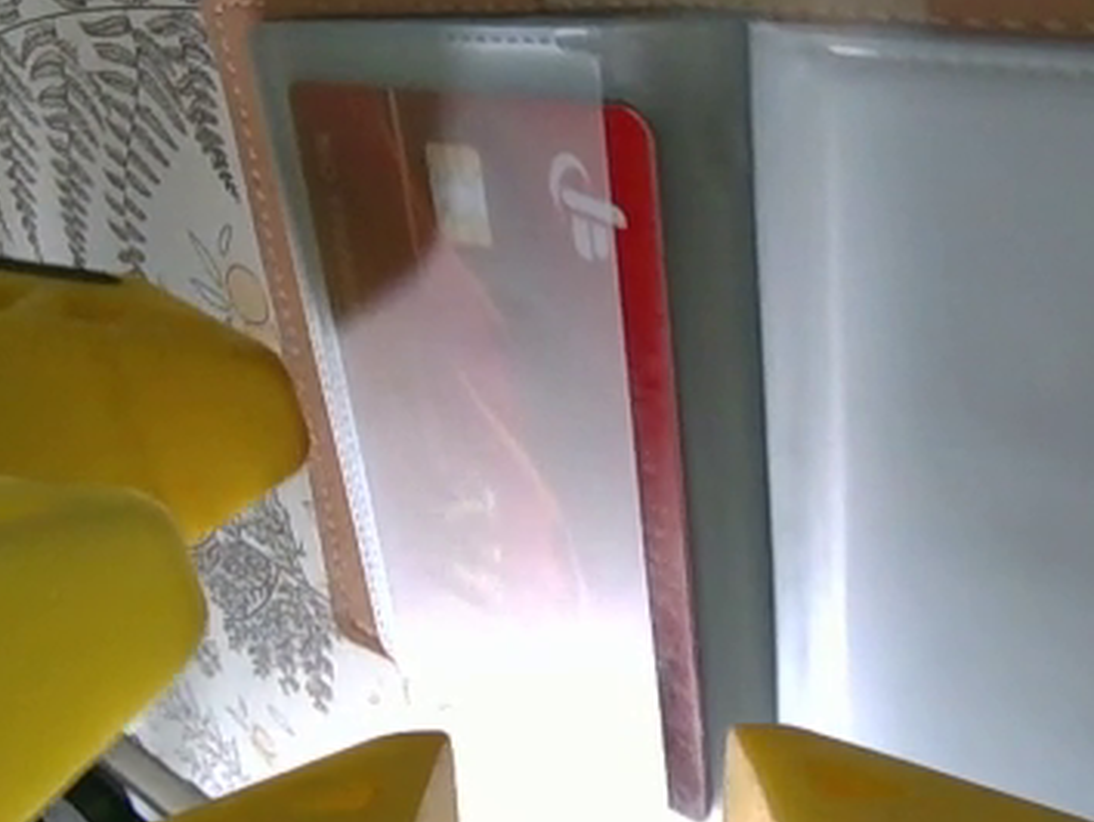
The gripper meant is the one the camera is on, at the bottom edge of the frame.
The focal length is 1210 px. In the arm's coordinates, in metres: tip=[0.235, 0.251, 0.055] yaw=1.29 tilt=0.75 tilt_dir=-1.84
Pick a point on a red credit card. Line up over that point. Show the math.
Red credit card: at (489, 242)
Spot straight below the gripper: (842, 571)
Error right in the picture ≈ -0.043 m
Error up in the picture ≈ 0.024 m
Picture right, in the arm's axes = (cos(yaw), sin(yaw)) = (cos(1.29), sin(1.29)) = (0.277, 0.961)
Picture up, in the arm's axes = (-sin(yaw), cos(yaw)) = (-0.961, 0.277)
Move = error right * picture right + error up * picture up = -0.043 * (0.277, 0.961) + 0.024 * (-0.961, 0.277) = (-0.035, -0.035) m
Goal = tip + move = (0.235, 0.251) + (-0.035, -0.035) = (0.200, 0.216) m
Length of the move = sqrt((-0.035)^2 + (-0.035)^2) = 0.049 m
Lined up already (within 0.02 m)? 0.049 >= 0.02, so no
